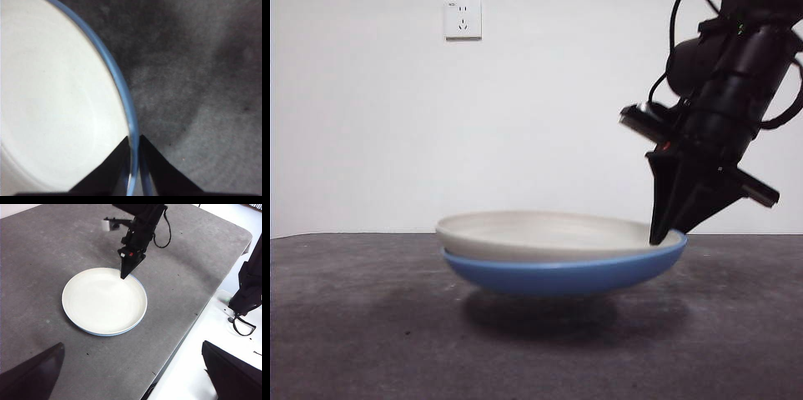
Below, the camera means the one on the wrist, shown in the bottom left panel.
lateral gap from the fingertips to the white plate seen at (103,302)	8.7 cm to the left
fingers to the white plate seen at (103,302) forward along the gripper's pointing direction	37.4 cm
